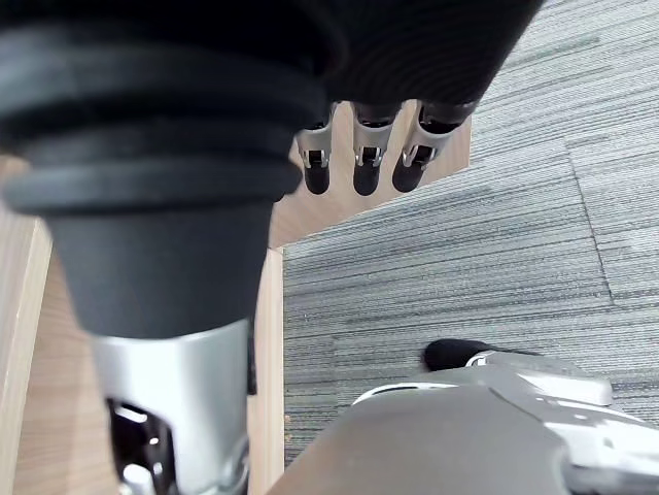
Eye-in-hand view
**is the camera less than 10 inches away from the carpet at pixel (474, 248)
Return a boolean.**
false

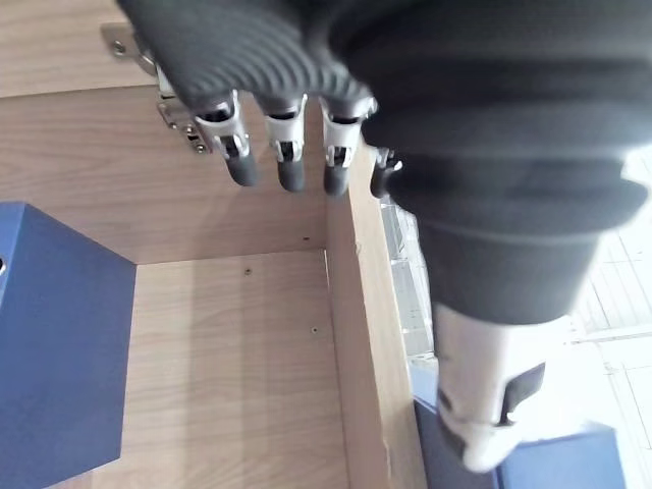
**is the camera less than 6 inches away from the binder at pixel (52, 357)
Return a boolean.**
false

